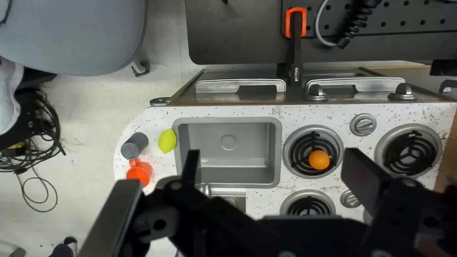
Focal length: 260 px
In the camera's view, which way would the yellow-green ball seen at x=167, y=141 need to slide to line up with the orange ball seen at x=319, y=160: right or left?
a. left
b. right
b. right
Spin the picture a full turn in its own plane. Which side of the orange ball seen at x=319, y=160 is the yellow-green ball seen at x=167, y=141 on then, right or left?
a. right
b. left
b. left
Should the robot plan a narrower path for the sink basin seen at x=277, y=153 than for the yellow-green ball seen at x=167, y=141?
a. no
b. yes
a. no
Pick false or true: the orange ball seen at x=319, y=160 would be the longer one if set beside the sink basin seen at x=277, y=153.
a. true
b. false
b. false
